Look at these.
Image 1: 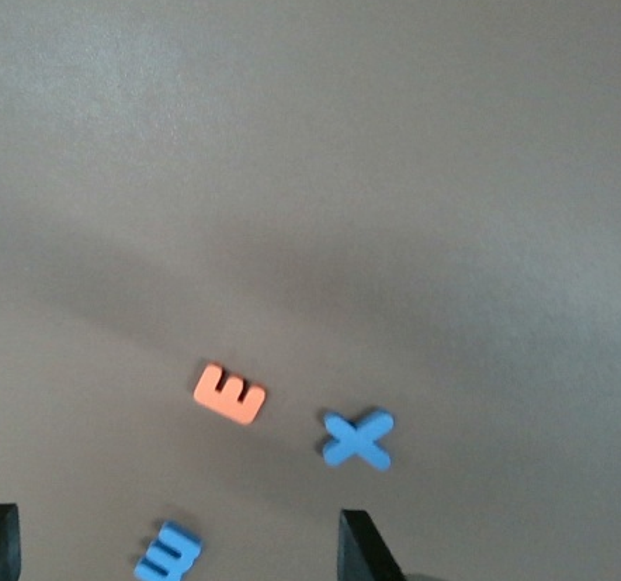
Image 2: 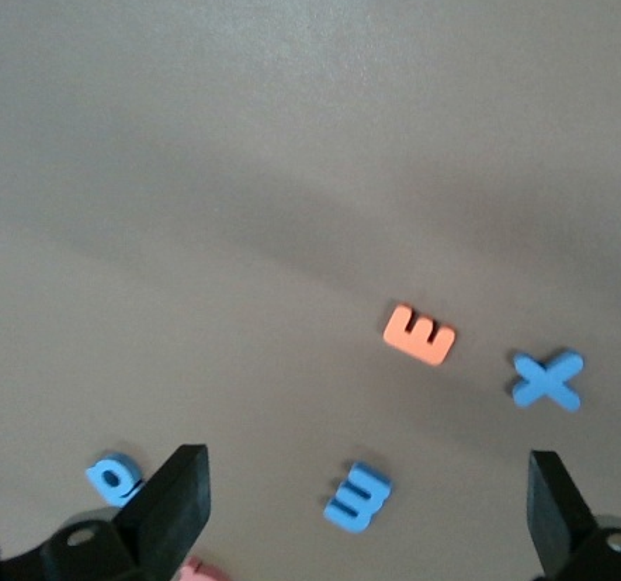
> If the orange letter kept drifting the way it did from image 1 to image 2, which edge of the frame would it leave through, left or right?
Right.
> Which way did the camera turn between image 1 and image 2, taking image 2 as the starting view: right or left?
Right.
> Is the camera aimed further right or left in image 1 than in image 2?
Right.
